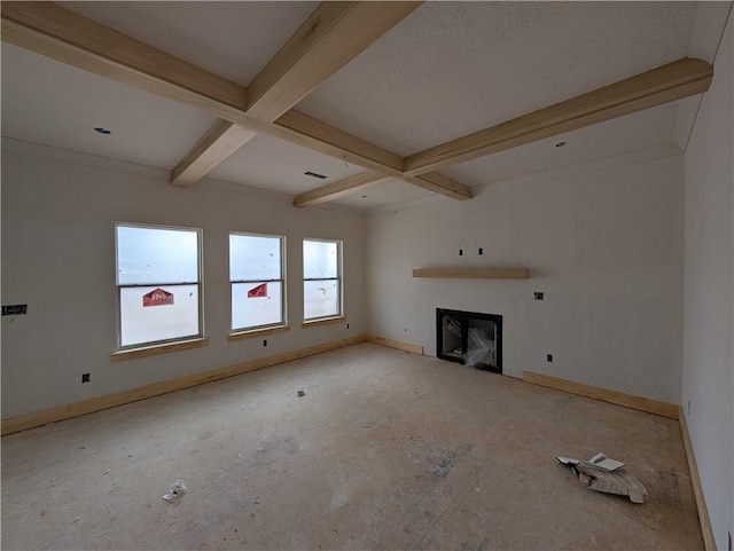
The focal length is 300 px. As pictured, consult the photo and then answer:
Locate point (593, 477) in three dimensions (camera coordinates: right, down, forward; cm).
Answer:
(166, 148, 217)

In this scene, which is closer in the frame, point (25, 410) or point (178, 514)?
point (178, 514)

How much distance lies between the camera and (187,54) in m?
1.78

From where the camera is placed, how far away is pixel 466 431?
2.87m

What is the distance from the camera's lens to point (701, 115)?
7.03 ft

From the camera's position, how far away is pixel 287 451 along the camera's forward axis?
2.57 m

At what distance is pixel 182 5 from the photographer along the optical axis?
1.43m

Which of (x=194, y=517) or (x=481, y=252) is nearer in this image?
(x=194, y=517)

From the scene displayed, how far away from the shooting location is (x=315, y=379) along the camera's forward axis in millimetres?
4207

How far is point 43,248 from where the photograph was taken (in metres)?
3.05

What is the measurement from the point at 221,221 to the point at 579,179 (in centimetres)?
480

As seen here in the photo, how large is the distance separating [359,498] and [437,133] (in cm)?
306

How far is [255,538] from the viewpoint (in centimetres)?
174

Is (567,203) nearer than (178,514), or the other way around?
(178,514)

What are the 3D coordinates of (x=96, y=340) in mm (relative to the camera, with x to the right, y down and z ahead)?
(-3062, 741, 3365)

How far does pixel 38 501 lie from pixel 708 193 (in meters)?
4.92

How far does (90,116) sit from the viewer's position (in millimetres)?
2436

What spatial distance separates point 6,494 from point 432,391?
3.80 metres

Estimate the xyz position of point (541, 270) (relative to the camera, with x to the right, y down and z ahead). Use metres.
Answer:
(2.36, -0.06, 4.01)

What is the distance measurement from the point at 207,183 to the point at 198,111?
1.97 metres

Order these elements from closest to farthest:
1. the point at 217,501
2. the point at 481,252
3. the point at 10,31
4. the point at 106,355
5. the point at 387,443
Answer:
the point at 10,31 → the point at 217,501 → the point at 387,443 → the point at 106,355 → the point at 481,252

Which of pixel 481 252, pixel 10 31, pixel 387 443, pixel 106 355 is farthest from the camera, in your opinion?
pixel 481 252

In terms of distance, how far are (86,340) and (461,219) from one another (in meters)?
5.18
